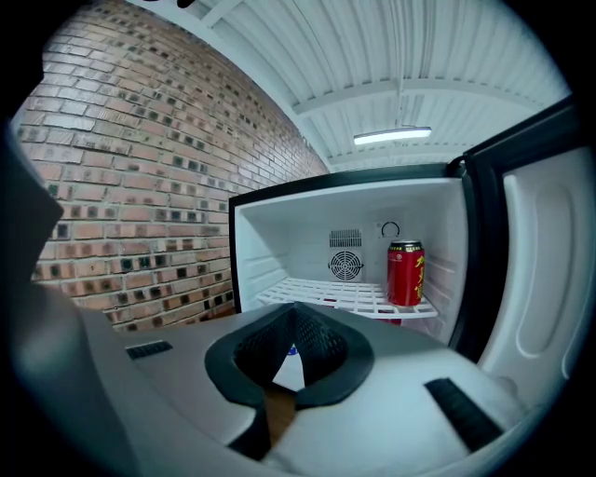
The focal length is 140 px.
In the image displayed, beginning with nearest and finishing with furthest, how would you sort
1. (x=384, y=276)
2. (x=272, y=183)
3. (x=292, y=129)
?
(x=384, y=276)
(x=272, y=183)
(x=292, y=129)

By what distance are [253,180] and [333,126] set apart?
1827mm

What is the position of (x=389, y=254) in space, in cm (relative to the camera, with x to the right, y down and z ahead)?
(16.0, 3.3, 21.8)

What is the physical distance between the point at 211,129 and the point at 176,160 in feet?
0.92

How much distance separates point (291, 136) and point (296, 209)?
1.41 metres

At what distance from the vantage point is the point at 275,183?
1072 mm

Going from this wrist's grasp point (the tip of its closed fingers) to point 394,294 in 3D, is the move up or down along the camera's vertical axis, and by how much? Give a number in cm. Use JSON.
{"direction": "down", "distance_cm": 5.0}

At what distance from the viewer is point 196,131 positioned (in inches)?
19.63

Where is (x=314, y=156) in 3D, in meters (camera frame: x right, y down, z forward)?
(0.236, -1.147, 1.854)

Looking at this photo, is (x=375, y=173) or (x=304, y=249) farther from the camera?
(x=304, y=249)

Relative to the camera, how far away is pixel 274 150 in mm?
1047

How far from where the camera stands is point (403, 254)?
0.19 metres

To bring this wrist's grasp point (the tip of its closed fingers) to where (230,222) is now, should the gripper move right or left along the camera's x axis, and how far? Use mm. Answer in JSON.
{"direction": "left", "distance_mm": 134}

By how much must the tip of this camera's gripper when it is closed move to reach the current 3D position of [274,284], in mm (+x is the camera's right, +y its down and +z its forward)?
(-57, 80, 262)

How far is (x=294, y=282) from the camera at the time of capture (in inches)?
15.25

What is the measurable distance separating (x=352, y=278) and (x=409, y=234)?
0.19 meters

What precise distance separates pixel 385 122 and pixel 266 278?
8.469ft

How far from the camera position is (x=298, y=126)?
1.42m

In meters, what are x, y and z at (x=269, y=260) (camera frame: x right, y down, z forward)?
(-0.072, 0.062, 0.352)

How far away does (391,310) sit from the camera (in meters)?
0.20

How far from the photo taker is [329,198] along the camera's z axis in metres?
0.22

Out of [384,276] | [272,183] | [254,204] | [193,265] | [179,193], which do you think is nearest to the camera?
[254,204]

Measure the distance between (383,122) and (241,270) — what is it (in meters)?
2.60

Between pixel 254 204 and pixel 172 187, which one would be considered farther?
pixel 172 187

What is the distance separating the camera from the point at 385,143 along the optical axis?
6.893 feet

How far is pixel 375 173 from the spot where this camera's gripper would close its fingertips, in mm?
183

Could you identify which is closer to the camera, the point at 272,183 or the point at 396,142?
the point at 272,183
